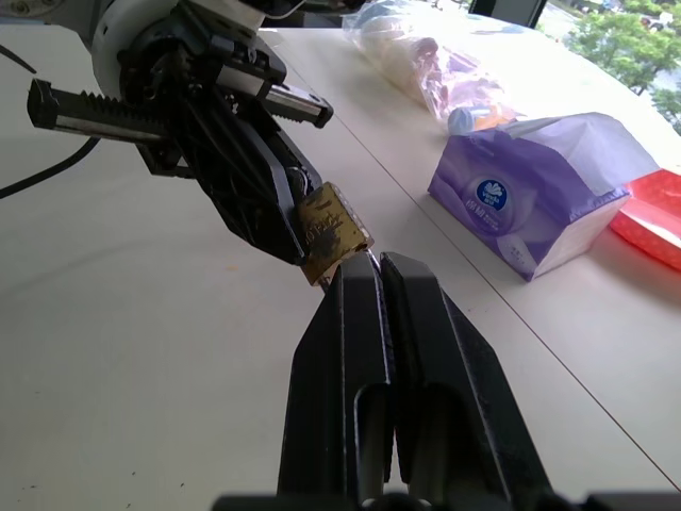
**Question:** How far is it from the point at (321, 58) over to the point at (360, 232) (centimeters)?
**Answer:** 53.4 centimeters

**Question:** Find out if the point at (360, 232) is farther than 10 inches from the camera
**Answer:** no

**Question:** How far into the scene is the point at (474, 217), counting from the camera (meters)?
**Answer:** 0.357 meters

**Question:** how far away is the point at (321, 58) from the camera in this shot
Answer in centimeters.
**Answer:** 58.0 centimeters

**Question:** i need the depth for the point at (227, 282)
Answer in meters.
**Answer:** 0.271 meters

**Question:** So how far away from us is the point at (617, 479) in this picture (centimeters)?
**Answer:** 22.7 centimeters

